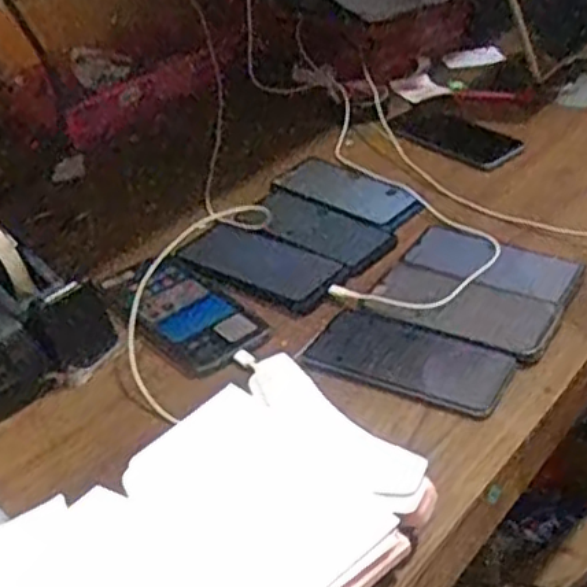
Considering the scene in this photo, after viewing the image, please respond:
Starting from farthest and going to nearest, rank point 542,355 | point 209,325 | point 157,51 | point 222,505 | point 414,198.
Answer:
1. point 157,51
2. point 414,198
3. point 209,325
4. point 542,355
5. point 222,505

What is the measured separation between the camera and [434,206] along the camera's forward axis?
0.822 m

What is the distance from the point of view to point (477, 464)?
55.8 cm

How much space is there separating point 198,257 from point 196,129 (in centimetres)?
23.2

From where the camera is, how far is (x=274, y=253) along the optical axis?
77.2 cm

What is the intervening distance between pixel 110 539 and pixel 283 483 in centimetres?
11.3

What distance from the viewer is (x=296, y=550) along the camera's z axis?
0.489 m

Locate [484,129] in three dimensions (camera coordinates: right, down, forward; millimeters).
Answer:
(230, -195, 981)

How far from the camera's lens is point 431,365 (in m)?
0.628

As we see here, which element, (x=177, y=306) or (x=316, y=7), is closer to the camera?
(x=177, y=306)

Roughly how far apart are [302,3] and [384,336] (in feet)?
1.768

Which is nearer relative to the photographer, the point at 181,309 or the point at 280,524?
the point at 280,524

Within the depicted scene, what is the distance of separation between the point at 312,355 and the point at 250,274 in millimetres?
135

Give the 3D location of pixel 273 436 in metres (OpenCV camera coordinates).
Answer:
(-0.014, 0.099, 0.560)

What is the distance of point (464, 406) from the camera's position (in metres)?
0.596

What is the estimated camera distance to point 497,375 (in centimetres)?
62.0

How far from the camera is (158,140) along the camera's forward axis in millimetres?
980

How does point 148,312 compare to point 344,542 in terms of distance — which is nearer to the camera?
point 344,542

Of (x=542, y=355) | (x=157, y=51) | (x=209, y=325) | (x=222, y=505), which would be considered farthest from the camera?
(x=157, y=51)

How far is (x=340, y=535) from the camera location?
48.7 cm

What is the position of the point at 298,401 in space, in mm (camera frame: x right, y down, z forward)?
(4, 76, 568)

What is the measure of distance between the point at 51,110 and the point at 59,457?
46.6 cm

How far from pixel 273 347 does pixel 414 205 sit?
24.2 cm
